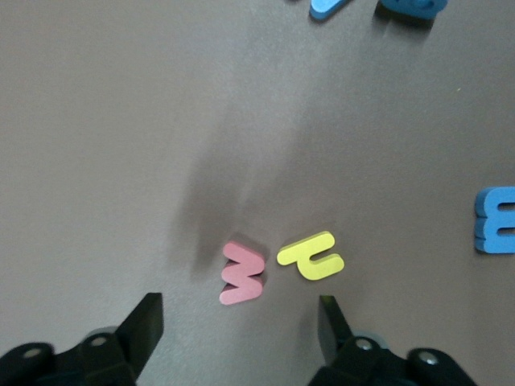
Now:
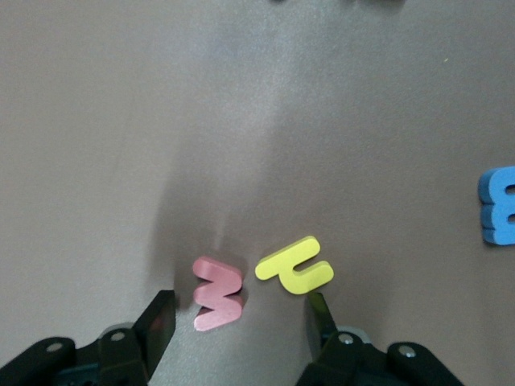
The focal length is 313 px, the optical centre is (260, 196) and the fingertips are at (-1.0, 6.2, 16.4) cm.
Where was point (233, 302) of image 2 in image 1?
[256, 282]
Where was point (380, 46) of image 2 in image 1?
[402, 72]
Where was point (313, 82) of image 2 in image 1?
[341, 98]
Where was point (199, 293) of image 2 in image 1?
[227, 272]
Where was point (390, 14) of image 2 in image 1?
[414, 45]
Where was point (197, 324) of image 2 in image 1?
[222, 298]
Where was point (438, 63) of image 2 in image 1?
[451, 91]
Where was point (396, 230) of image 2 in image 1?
[401, 232]
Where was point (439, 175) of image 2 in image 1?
[442, 189]
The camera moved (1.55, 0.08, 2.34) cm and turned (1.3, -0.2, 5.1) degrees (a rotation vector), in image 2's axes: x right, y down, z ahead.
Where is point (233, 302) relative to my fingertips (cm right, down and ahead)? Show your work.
Same point in image 1: (256, 282)
Lens distortion: small
With the camera's turn undone = (256, 282) rotated by (-1.3, 0.2, -5.1) degrees = (265, 290)
Shift in x = 265 - 233 = 32 px
Pixels from centre = 265 - 260 = 5 px
Depth = (focal length · move right - pixels from centre · move ahead) / shift = (313 · 1.55 - 5 · 2.34) / 32 = (485.15 - 11.7) / 32 = 473.45 / 32 = 14.8 cm
Right of the camera = (x - centre x) · depth / focal length = (233 - 260) · 14.8 / 313 = -1.3 cm
Down from the camera = (y - centre y) · depth / focal length = (302 - 196) · 14.8 / 313 = 5.0 cm
Offset = (right, down, depth) - fingertips = (-1.3, 5.0, 14.8) - (-1.0, 6.2, 16.4) = (-0.3, -1.2, -1.6) cm
Between the fingers? maybe
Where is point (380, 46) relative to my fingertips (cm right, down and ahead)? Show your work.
Same point in image 1: (402, 72)
Lens distortion: small
With the camera's turn undone = (402, 72) rotated by (-1.3, 0.2, -5.1) degrees = (391, 68)
Shift in y = 68 - 46 = 22 px
Pixels from centre = 68 - 196 = -128 px
Depth = (focal length · move down - pixels from centre · move ahead) / shift = (313 · 0.08 - (-128) · 2.34) / 22 = (25.04 - (-299.52)) / 22 = 324.56 / 22 = 14.8 cm
Right of the camera = (x - centre x) · depth / focal length = (380 - 260) · 14.8 / 313 = 5.7 cm
Down from the camera = (y - centre y) · depth / focal length = (46 - 196) · 14.8 / 313 = -7.1 cm
Offset = (right, down, depth) - fingertips = (5.7, -7.1, 14.8) - (-1.0, 6.2, 16.4) = (6.7, -13.3, -1.6) cm
Between the fingers? no
